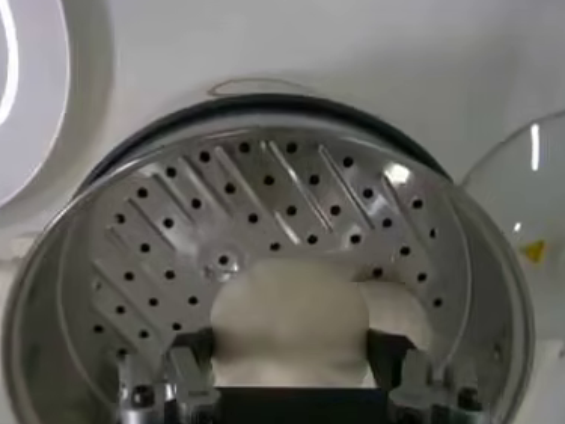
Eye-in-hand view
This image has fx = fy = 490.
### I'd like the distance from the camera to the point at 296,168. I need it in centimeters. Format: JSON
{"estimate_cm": 30.0}

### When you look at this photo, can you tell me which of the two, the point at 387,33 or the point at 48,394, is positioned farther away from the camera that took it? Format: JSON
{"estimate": "point at 387,33"}

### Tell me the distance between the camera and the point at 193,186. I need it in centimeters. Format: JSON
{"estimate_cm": 30.2}

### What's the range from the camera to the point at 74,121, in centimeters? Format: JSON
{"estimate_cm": 42.6}

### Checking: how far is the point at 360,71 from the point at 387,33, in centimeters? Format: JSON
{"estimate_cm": 3.7}

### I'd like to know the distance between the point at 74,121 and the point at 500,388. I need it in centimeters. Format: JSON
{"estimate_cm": 38.6}

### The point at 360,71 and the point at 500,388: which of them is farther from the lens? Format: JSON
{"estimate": "point at 360,71"}

